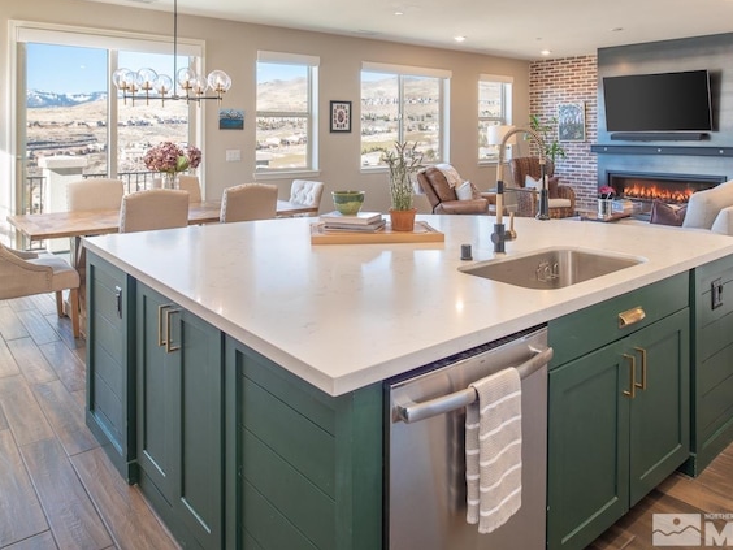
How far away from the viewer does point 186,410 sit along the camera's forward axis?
1815mm

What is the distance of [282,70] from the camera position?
24.2 ft

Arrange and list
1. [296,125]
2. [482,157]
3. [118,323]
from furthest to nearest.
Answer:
[482,157] > [296,125] > [118,323]

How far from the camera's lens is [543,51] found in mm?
9180

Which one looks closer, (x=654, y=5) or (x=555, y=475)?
(x=555, y=475)

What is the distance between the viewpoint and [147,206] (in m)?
3.96

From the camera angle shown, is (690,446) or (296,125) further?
(296,125)

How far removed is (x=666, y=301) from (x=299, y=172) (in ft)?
19.6

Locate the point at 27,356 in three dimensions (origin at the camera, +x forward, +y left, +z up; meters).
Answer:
(3.78, 2.14, -0.52)

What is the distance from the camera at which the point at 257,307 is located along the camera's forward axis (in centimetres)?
155

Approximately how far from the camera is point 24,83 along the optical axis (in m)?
5.62

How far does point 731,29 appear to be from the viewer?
7.47 meters

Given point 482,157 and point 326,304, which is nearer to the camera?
point 326,304

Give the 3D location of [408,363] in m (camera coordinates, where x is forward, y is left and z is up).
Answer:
(1.22, -0.09, -0.18)

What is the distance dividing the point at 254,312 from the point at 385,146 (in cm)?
738

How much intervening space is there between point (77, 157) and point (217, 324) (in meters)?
5.33

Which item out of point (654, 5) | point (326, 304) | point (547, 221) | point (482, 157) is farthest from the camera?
point (482, 157)

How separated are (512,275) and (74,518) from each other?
1809 mm

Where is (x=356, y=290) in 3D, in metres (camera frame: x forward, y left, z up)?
(1.73, 0.03, -0.05)

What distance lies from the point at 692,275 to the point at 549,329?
0.96m

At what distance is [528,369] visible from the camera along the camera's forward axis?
4.74ft

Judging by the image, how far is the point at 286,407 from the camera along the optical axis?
133 cm

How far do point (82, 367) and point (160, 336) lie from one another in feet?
6.54
